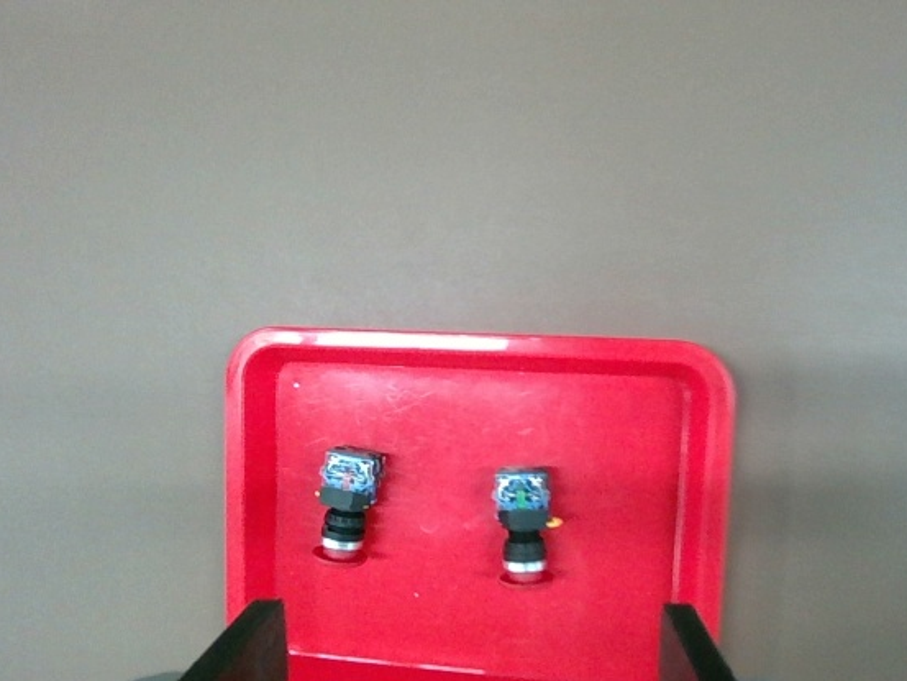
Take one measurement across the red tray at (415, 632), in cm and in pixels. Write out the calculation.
Actual size ~ 33.4 cm
Edge pixels: (226, 524), (724, 544)
Size in pixels = sqrt((724 - 226)**2 + (544 - 524)**2) = 498 px
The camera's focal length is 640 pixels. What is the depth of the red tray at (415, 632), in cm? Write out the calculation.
Distance from the camera = focal length * actual size / size in pixels = 640 * 33.4 / 498 = 42.9 cm
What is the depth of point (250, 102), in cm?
43.9
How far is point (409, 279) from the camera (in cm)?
43.7
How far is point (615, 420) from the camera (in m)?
0.429
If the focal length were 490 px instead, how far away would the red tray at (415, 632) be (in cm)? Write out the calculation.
Distance from the camera = focal length * actual size / size in pixels = 490 * 33.4 / 498 = 32.9 cm
